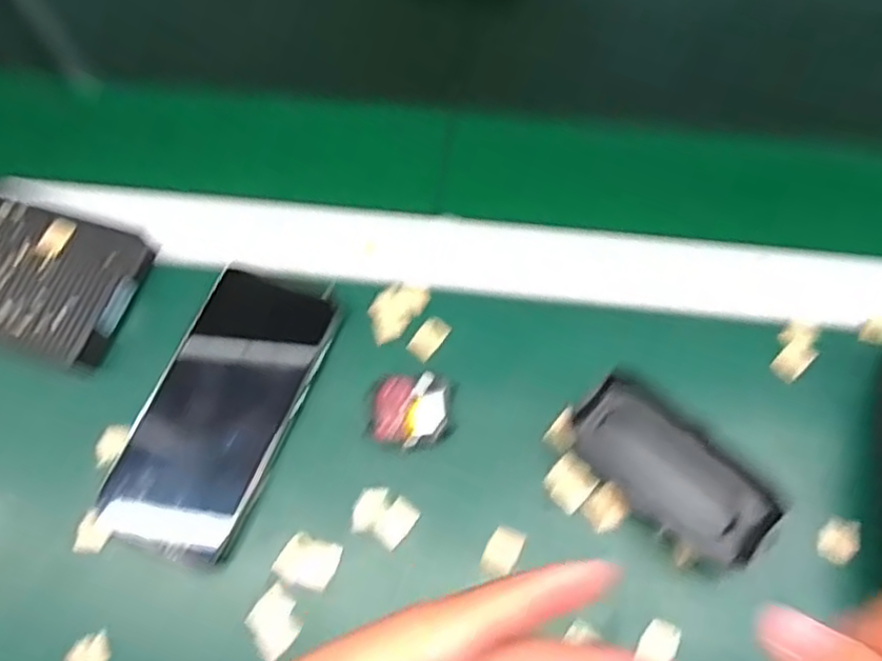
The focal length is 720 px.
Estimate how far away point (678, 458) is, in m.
0.37
